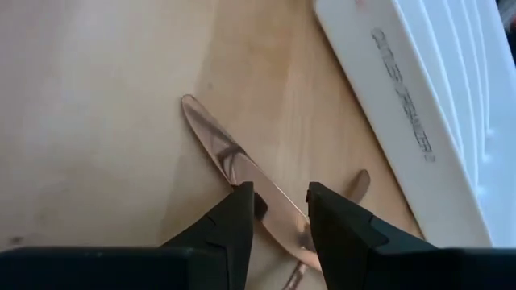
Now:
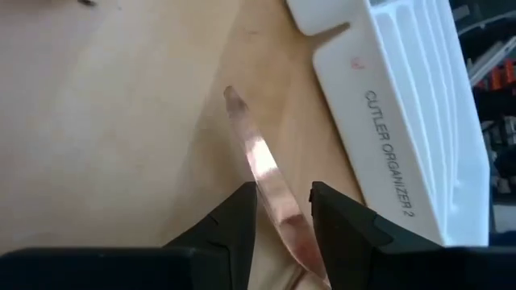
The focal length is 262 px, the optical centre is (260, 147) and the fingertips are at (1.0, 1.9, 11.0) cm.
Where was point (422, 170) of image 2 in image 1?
[442, 114]
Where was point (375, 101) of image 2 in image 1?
[384, 41]
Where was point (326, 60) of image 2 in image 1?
[328, 2]
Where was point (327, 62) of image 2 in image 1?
[329, 3]
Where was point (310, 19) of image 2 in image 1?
out of view
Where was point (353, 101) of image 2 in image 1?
[361, 44]
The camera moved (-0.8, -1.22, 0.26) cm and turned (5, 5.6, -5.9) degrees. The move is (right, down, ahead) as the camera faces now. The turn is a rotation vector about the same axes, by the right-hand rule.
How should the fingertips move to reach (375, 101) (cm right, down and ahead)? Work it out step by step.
In image 1: (384, 41)
Lens distortion: small
With the camera's turn undone = (384, 41) rotated by (-5, -5.6, 5.9) degrees = (359, 81)
Shift in y = 81 - 101 = -20 px
Pixels from centre = 81 - 147 = -66 px
Depth = (focal length * move down - pixels from centre * move ahead) / shift = (262 * (-1.22) - (-66) * 0.26) / (-20) = (-319.64 - (-17.16)) / (-20) = -302.48 / (-20) = 15.1 cm
Right of the camera = (x - centre x) * depth / focal length = (375 - 260) * 15.1 / 262 = 6.6 cm
Down from the camera = (y - centre y) * depth / focal length = (101 - 147) * 15.1 / 262 = -2.7 cm
From the fingertips = (right, down, depth) - fingertips = (6.6, -2.7, 15.1) - (1.0, 1.9, 11.0) = (5.6, -4.6, 4.1) cm
Between the fingers? no
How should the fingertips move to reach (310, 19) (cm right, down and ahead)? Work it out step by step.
In image 1: out of view, so can't triangulate
Depth by eye: about 15.5 cm
Right of the camera = (x - centre x) * depth / focal length = (310 - 260) * 15.5 / 262 = 3.0 cm
Down from the camera = (y - centre y) * depth / focal length = (19 - 147) * 15.5 / 262 = -7.6 cm
From the fingertips = (right, down, depth) - fingertips = (3.0, -7.6, 15.5) - (1.0, 1.9, 11.0) = (2.0, -9.5, 4.5) cm
Between the fingers? no
